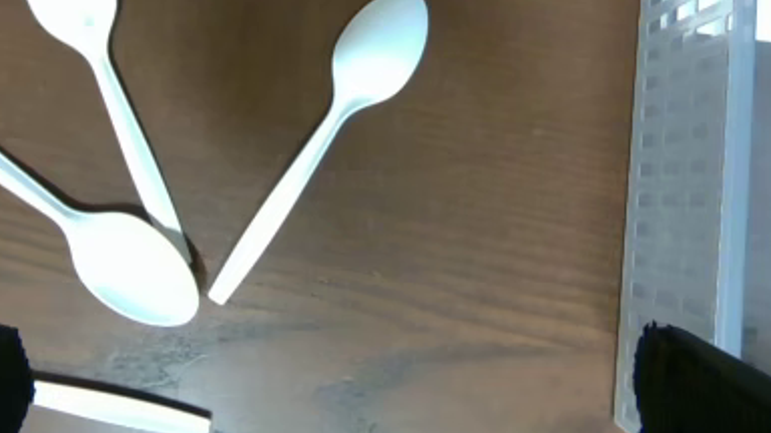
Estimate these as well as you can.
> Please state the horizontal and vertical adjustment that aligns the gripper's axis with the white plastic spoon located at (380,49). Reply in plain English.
The sideways and vertical offset from the gripper's axis to the white plastic spoon located at (380,49) is 1.0in right and 1.1in down.
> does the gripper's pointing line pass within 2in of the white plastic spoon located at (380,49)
Yes
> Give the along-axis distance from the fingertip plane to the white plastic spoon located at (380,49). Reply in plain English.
In the pointing direction, the distance still to close between the jaws and the white plastic spoon located at (380,49) is 8.6in.
